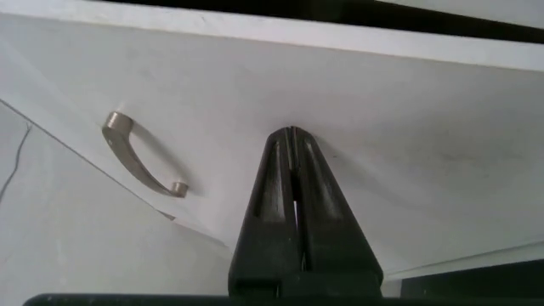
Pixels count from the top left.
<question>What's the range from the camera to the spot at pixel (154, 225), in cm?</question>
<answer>Approx. 83.9 cm</answer>
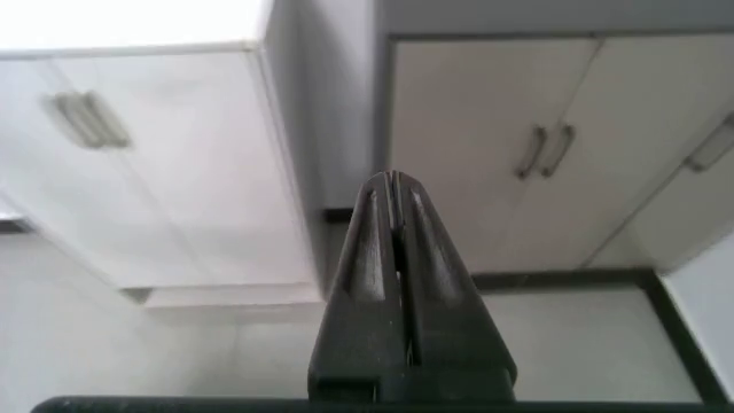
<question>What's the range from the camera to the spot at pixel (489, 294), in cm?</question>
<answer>Approx. 116.1 cm</answer>
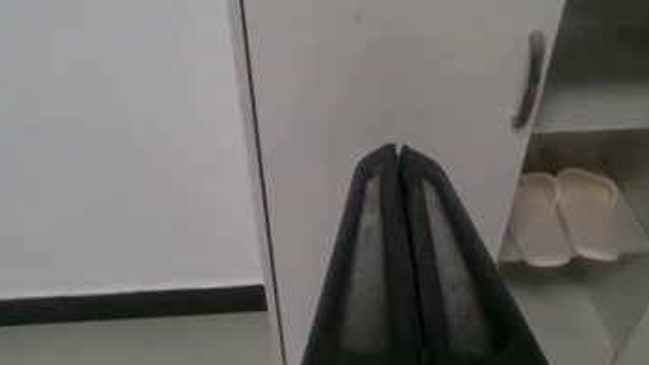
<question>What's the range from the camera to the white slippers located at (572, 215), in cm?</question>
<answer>Approx. 76.4 cm</answer>
